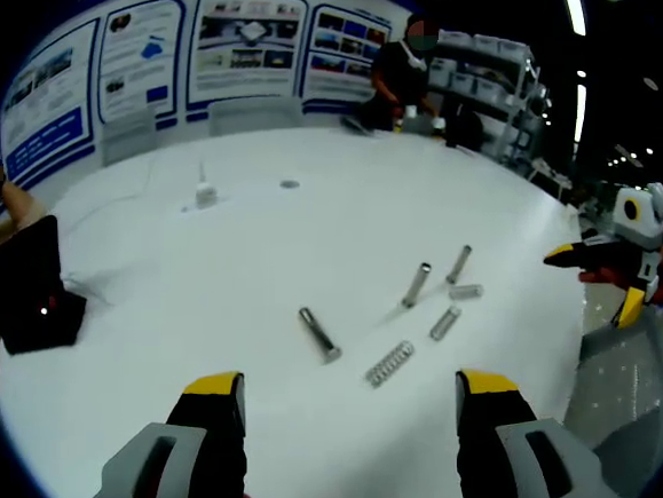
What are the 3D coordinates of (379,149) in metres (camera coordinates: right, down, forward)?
(0.171, -0.367, 0.828)

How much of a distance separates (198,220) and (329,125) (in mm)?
2280

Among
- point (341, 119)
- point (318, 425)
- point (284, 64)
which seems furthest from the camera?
point (284, 64)

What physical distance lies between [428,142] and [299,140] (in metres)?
0.835

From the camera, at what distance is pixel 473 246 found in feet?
1.250

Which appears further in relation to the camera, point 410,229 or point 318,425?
point 410,229

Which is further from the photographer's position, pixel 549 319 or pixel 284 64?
pixel 284 64

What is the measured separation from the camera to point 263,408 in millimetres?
156

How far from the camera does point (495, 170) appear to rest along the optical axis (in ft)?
3.567

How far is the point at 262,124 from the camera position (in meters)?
0.902

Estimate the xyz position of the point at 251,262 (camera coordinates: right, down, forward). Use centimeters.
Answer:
(-9.8, 1.6, 28.5)

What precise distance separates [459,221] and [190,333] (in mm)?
494

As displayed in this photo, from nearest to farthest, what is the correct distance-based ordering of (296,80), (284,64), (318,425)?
1. (318,425)
2. (284,64)
3. (296,80)

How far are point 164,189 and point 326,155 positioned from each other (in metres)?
0.449

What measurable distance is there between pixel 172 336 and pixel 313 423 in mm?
155

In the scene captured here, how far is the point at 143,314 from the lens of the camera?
199mm

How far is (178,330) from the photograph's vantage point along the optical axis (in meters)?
0.196

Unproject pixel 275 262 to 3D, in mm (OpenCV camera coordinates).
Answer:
(-68, 16, 290)

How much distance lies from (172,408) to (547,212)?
1238 millimetres

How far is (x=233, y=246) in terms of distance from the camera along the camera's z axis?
30.4 centimetres

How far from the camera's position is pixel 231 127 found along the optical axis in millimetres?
834

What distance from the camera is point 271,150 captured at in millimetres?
659

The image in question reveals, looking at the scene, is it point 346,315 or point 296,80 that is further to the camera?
point 296,80
